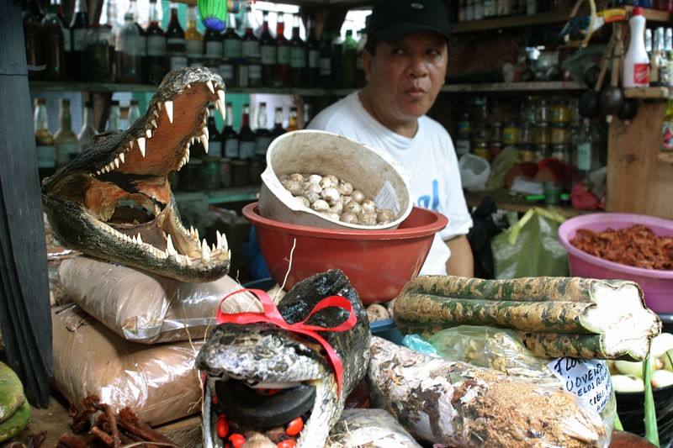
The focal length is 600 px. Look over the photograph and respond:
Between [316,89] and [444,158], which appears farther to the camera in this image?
[316,89]

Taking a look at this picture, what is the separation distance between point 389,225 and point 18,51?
930 mm

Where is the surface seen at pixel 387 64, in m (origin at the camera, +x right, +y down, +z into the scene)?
(0.22, -0.70, 2.64)

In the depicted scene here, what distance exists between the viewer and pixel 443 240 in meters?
2.88

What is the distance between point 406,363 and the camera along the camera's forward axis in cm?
115

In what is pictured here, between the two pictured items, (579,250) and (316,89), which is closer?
(579,250)

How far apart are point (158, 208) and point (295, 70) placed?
3363mm

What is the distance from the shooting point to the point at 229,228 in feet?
13.6

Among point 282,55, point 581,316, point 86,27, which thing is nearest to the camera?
point 581,316

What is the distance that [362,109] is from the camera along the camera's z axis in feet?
8.96

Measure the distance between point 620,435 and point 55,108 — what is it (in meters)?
4.03

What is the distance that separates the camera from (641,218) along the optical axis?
10.3 feet

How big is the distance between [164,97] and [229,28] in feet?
11.6

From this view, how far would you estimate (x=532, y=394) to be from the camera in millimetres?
988

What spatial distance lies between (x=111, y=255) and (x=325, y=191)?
66cm

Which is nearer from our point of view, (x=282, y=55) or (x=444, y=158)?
(x=444, y=158)

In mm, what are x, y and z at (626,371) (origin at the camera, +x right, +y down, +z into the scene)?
(951, 486, 1975)

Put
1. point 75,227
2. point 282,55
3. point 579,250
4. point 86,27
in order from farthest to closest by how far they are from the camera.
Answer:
point 282,55 → point 86,27 → point 579,250 → point 75,227

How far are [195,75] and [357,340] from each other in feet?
1.88

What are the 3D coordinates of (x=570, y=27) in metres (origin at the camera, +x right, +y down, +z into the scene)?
(1.35, -1.13, 3.47)

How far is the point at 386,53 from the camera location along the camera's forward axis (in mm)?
2633

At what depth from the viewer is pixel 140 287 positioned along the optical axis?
1.25 m

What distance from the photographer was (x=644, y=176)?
3.35 m
